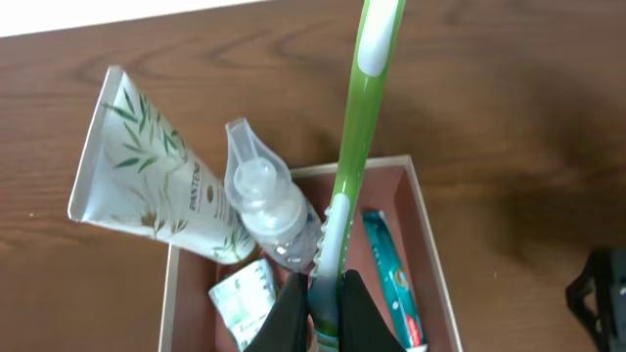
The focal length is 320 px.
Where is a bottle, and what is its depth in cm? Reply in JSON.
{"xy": [279, 215], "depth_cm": 19.4}
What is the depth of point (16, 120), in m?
0.42
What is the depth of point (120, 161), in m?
0.15
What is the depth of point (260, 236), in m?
0.20
